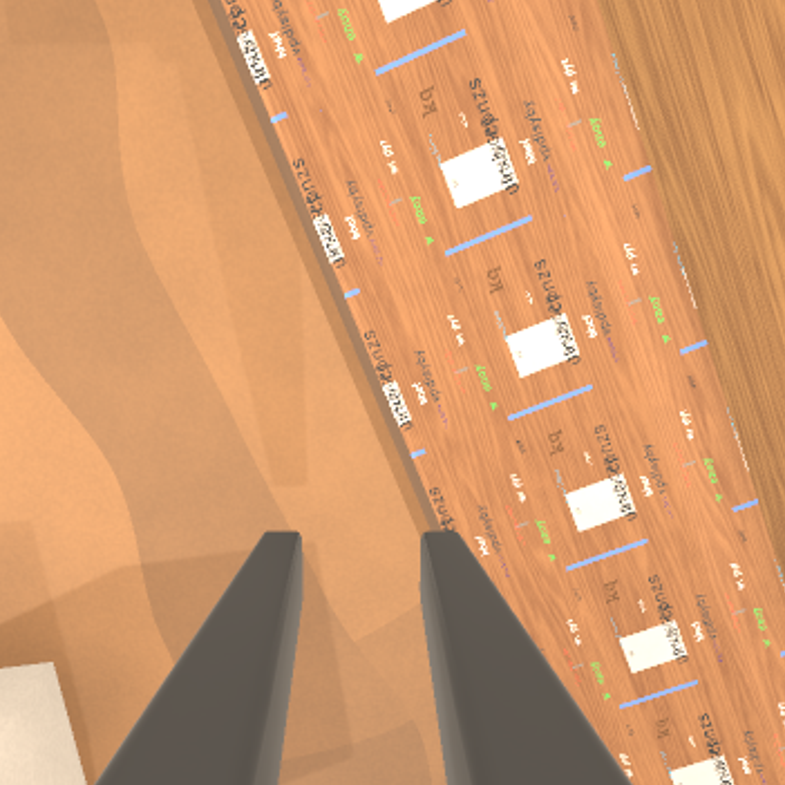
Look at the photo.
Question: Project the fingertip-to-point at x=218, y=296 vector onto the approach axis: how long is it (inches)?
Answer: ~0.6 inches

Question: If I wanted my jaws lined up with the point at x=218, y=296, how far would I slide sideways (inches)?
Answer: Left by 0.9 inches

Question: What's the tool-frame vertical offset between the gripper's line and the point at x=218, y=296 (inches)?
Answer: Up by 1.5 inches

